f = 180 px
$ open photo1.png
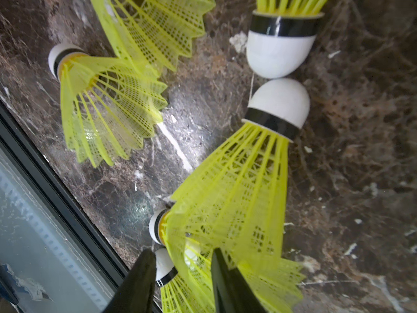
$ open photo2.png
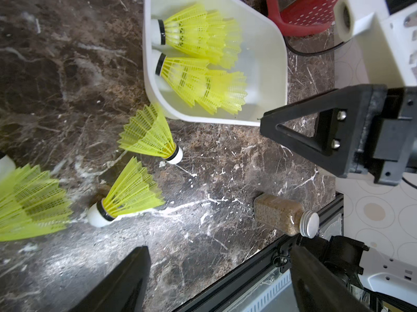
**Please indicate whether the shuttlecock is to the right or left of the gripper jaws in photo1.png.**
right

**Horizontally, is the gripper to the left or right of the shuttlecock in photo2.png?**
right

